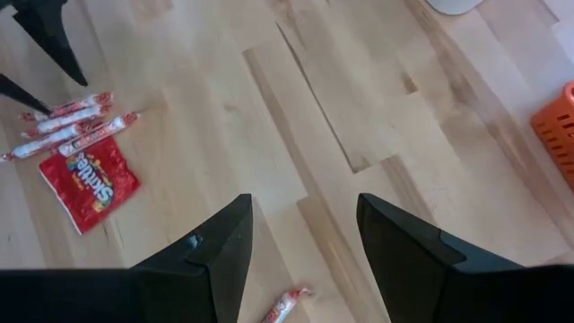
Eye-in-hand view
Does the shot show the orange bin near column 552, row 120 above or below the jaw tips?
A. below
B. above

B

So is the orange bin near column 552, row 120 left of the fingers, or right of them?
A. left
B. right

B

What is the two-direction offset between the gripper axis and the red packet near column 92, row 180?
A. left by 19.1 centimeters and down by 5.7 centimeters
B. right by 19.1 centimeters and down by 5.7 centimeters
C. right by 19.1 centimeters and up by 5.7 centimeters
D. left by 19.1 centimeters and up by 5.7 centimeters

A

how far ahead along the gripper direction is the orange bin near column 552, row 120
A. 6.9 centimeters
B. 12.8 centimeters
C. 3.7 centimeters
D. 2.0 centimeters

B

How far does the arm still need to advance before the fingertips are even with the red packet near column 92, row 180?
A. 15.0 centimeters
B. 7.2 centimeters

A

